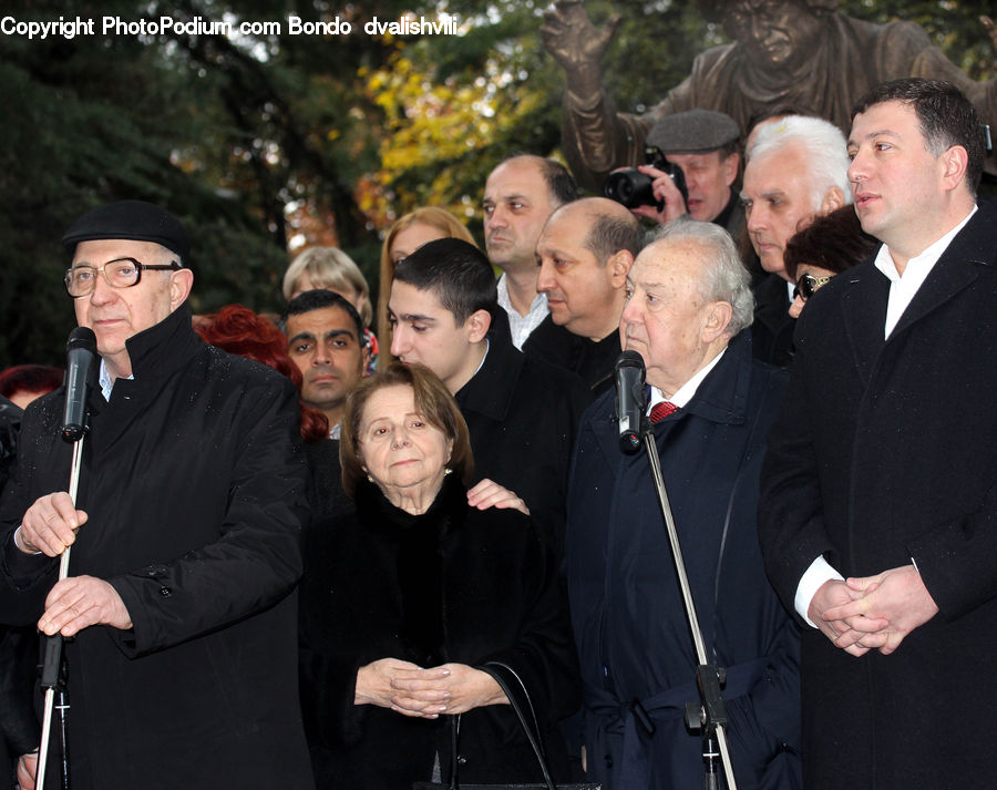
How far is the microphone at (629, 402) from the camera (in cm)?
291.2
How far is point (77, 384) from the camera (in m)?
3.059
